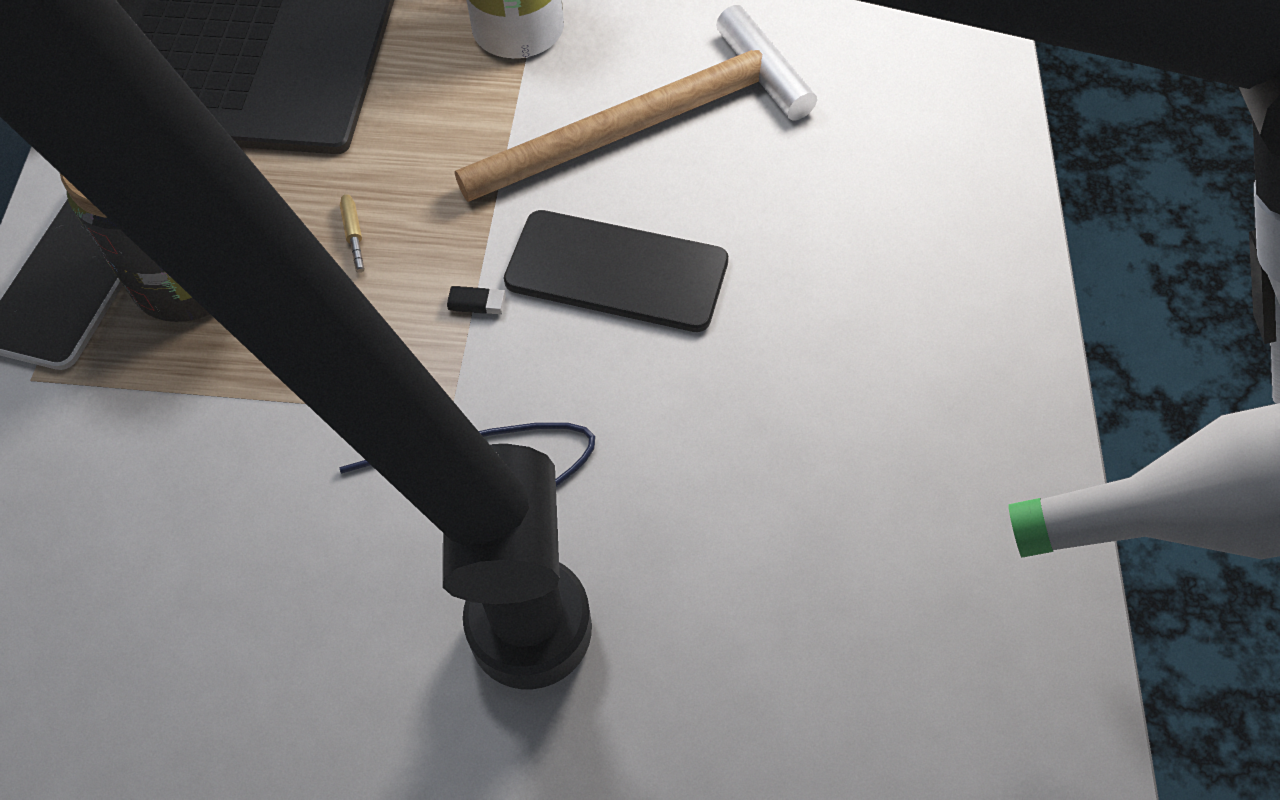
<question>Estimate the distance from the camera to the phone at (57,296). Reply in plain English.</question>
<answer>Measured from the camera, the phone at (57,296) is 0.856 m away.</answer>
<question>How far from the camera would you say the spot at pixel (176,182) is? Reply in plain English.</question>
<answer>Seen from the camera, the spot at pixel (176,182) lies at a depth of 0.343 m.</answer>
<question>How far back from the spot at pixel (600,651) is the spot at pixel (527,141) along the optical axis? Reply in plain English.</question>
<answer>Behind the spot at pixel (600,651), at a greater camera distance, sits the spot at pixel (527,141), by 0.175 m.</answer>
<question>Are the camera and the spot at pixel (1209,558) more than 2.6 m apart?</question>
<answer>no</answer>
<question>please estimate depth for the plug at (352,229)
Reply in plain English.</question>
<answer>The distance from the camera to the plug at (352,229) is 0.877 m.</answer>
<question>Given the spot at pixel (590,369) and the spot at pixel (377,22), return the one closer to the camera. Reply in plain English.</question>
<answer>Of the spot at pixel (377,22) and the spot at pixel (590,369), the one nearer the lens is the spot at pixel (590,369).</answer>
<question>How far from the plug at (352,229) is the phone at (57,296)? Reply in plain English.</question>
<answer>The 3D distance between the phone at (57,296) and the plug at (352,229) comes to 0.212 m.</answer>
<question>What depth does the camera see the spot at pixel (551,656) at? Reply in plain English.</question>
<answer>Along the camera's viewing axis, the spot at pixel (551,656) is 0.689 m out.</answer>
